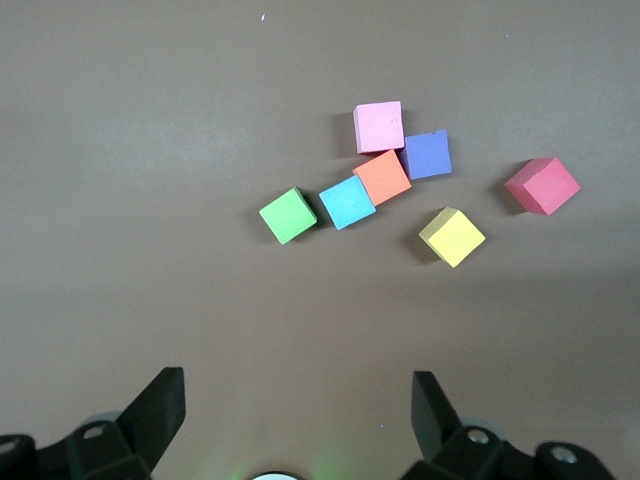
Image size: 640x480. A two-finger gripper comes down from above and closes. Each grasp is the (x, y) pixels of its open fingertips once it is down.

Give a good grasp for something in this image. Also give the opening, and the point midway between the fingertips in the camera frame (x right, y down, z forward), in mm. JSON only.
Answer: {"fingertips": [[267, 229], [311, 199]], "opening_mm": 81, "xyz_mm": [-50, -44, 583]}

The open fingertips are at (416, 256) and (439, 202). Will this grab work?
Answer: No

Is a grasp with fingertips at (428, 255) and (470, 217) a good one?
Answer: Yes

